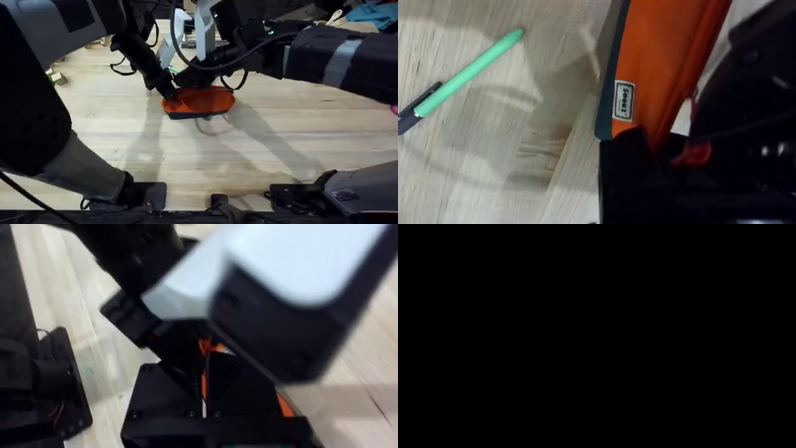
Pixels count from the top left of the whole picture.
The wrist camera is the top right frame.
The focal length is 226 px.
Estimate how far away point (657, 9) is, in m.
0.17
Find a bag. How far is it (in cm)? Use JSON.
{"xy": [665, 62], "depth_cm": 16.7}
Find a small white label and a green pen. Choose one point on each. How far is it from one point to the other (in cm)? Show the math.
Small white label: pixel (624, 99), depth ≈ 19.5 cm
Green pen: pixel (466, 73), depth ≈ 19.6 cm
Difference in the image plane ≈ 13.8 cm
Depth difference = 19.6 - 19.5 = 0.1 cm
Total distance = √(difference in the image plane² + depth difference²) = √(13.8² + 0.1²) = 13.8 cm
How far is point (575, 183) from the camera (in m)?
0.27
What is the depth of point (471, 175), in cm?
22.8
